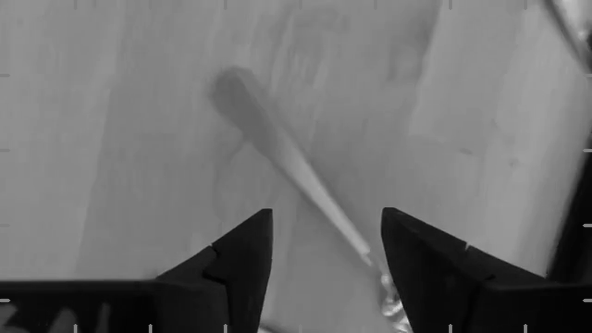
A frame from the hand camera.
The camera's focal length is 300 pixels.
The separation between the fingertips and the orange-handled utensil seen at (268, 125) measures 2 in.
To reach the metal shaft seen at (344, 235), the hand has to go right.
